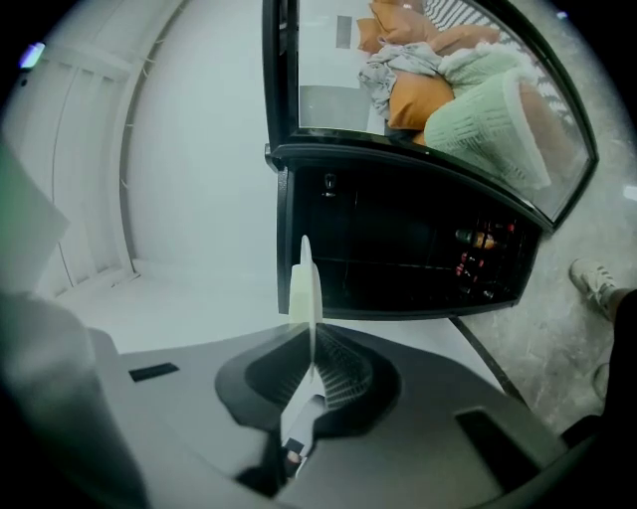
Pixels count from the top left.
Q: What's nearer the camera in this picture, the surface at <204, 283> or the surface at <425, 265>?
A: surface at <425, 265>
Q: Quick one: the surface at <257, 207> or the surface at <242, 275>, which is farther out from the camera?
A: surface at <242, 275>
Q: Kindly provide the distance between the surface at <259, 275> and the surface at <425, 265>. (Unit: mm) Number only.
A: 866
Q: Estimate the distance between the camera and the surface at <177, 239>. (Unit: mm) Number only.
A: 793
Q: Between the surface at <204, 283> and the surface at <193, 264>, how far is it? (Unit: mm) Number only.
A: 148
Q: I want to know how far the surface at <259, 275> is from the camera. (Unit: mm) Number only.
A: 837
